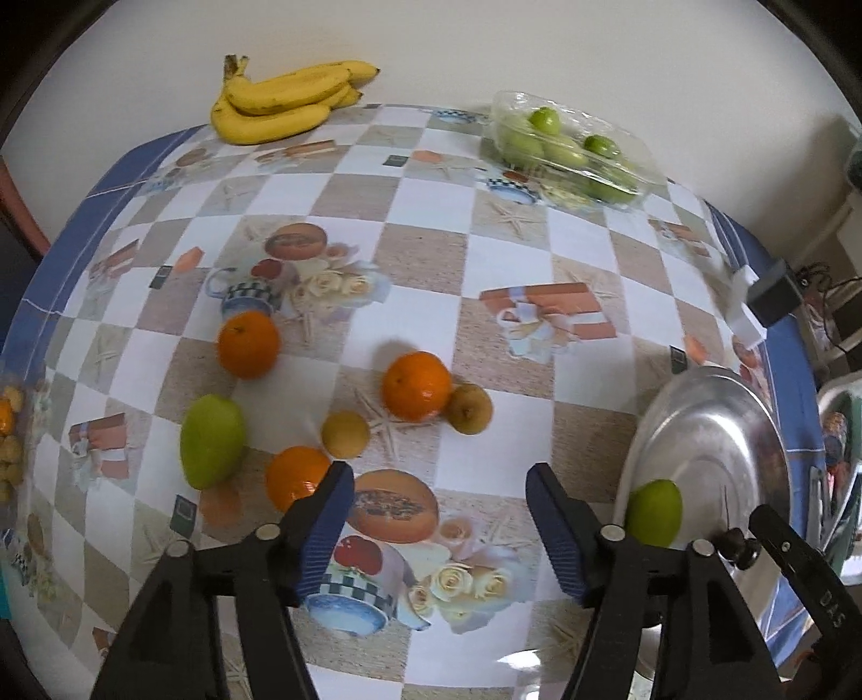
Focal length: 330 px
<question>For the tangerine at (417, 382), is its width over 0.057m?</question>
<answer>No</answer>
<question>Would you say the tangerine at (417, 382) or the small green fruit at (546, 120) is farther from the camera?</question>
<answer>small green fruit</answer>
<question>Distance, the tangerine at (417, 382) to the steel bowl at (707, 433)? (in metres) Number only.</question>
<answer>0.233</answer>
